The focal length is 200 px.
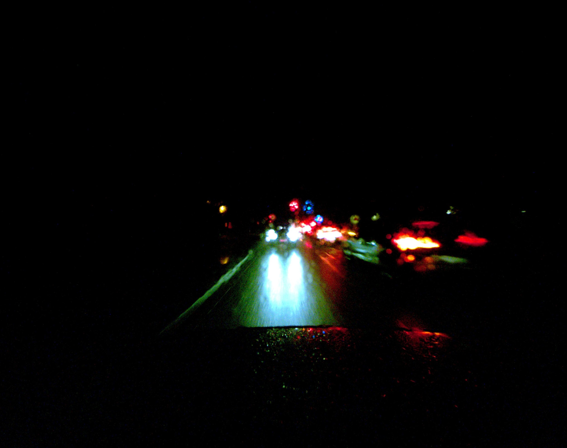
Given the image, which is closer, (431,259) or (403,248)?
(431,259)

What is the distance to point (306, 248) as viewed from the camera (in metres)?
13.3

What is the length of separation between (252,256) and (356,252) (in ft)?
18.2

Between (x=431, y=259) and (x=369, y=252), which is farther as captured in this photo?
(x=369, y=252)

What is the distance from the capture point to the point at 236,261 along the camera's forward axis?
8648 millimetres

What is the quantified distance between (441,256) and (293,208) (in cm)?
4563

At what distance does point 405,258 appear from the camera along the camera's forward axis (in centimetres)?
451

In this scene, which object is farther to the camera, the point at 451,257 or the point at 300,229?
the point at 300,229

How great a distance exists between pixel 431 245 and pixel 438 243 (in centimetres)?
14

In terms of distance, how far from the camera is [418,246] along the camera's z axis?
14.2ft

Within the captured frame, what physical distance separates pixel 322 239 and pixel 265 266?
21.5ft

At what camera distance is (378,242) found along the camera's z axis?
19.2ft

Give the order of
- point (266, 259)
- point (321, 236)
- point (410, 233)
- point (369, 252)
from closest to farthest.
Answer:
point (410, 233)
point (369, 252)
point (266, 259)
point (321, 236)

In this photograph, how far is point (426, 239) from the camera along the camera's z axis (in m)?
4.30

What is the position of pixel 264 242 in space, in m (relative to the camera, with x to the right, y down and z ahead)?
(-1.80, 1.40, 17.79)

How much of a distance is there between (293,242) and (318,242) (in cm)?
201

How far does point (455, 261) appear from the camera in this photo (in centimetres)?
421

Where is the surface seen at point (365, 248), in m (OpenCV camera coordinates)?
(2.59, 0.72, 6.38)

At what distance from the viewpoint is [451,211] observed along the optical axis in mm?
58983

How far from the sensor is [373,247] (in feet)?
19.3

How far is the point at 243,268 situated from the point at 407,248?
5.72 meters

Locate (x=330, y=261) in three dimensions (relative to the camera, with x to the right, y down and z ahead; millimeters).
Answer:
(2009, 1531, 8667)

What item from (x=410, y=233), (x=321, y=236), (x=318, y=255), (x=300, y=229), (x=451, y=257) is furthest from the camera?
(x=300, y=229)
